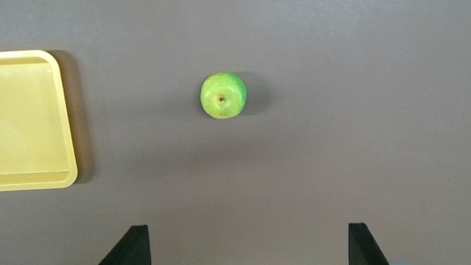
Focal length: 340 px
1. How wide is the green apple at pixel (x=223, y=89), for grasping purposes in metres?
about 0.077 m
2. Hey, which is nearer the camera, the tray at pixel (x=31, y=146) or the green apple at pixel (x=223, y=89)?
the green apple
